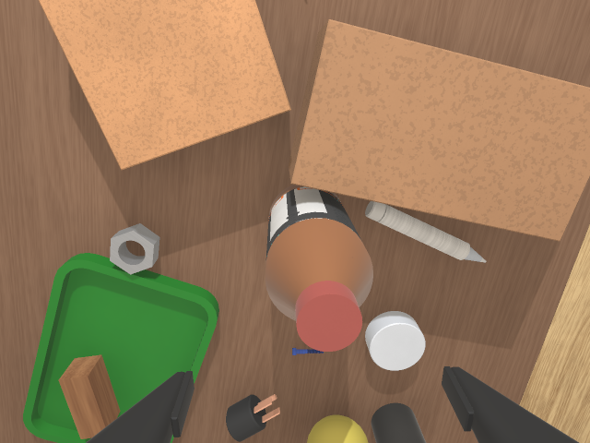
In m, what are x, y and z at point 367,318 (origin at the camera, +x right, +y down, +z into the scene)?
(0.064, 0.085, 0.359)

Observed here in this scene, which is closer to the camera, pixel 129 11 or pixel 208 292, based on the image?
pixel 129 11

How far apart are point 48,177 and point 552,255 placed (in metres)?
0.41

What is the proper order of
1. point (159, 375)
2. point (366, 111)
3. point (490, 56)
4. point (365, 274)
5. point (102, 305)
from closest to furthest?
point (365, 274), point (366, 111), point (490, 56), point (102, 305), point (159, 375)

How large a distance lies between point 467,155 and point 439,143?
0.02 m

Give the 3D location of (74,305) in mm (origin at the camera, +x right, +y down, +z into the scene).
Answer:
(-184, 69, 340)

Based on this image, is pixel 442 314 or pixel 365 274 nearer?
pixel 365 274

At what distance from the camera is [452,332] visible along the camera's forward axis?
0.37 m

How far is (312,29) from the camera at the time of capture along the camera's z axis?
28.3 cm

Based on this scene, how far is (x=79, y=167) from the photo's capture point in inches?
12.09

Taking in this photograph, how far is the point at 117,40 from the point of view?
0.24 metres

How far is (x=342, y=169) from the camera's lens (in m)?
0.25

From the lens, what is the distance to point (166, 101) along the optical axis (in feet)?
0.83

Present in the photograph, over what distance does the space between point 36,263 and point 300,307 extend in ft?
0.84

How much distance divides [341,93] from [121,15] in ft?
0.44

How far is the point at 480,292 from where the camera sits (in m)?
0.36

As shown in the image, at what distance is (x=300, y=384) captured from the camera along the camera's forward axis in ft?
1.24
